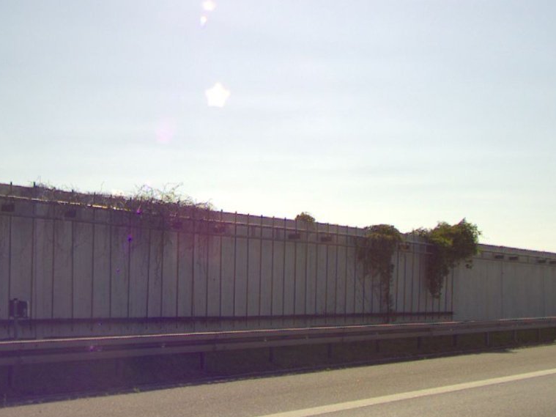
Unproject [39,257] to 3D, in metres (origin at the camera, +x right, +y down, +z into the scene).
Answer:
(-3.99, 0.75, 11.85)

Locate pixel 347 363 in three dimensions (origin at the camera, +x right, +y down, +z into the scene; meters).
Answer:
(1.41, 3.09, 15.64)

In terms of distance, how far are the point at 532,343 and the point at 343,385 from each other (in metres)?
13.5

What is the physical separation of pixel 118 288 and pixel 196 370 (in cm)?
223

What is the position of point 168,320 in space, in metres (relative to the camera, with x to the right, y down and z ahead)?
(-2.12, 2.10, 14.15)

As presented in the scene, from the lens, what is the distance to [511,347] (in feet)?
73.2

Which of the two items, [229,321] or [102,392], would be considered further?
[229,321]

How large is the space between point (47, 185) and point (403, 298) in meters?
12.6

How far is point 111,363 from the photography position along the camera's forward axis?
12.0 m

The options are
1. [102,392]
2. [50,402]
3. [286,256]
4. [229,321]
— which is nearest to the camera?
[50,402]

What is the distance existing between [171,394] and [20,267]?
357 centimetres

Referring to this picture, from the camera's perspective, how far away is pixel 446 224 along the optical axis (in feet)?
80.5

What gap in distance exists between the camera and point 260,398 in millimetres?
9931

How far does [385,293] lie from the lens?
68.7 ft

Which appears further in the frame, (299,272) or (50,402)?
(299,272)

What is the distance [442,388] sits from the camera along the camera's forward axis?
1240 cm

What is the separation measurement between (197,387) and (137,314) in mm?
3181

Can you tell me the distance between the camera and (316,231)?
59.6ft

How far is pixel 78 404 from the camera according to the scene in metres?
8.72

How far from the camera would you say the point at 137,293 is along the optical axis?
536 inches

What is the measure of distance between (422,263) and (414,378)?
995cm

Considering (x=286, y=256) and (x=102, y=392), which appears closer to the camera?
(x=102, y=392)

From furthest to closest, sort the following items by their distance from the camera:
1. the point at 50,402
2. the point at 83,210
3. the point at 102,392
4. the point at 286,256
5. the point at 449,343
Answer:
the point at 449,343 → the point at 286,256 → the point at 83,210 → the point at 102,392 → the point at 50,402
